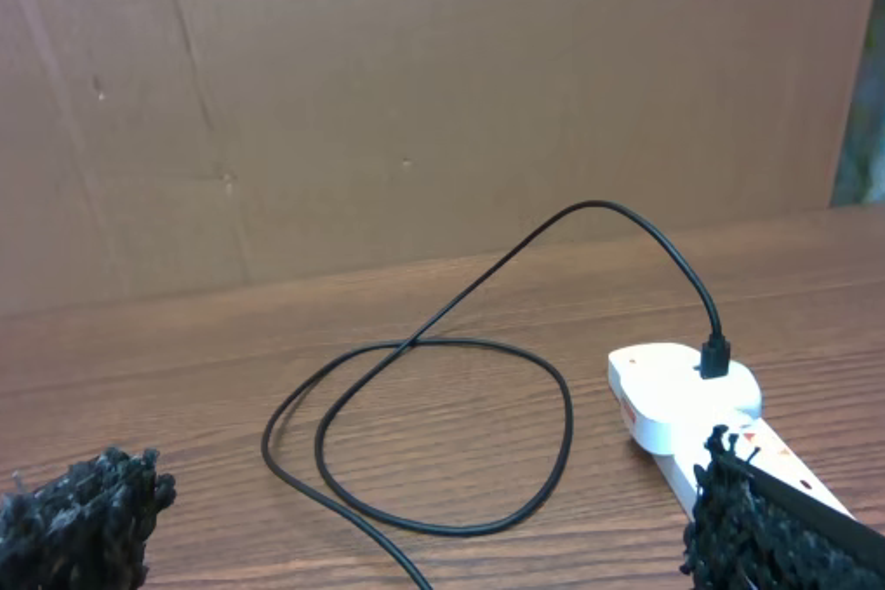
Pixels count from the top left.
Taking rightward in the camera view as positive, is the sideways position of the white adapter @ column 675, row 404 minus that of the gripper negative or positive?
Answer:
positive
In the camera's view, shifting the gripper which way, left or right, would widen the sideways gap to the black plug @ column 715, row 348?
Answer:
left
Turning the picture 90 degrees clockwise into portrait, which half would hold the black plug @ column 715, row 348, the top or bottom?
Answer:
bottom
